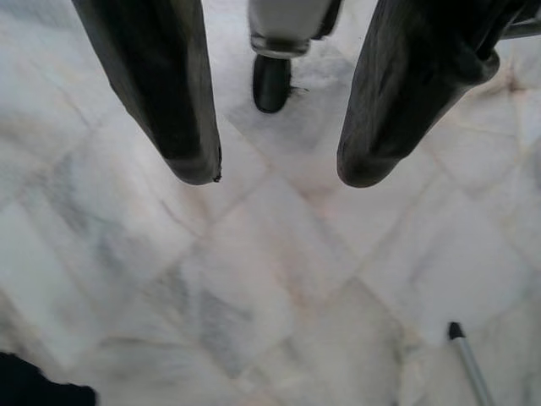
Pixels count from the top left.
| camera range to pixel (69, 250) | 0.625 meters |
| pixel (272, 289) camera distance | 0.663 meters |
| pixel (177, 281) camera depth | 0.646 meters |
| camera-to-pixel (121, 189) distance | 0.623 meters |
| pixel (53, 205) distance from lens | 0.618 meters |
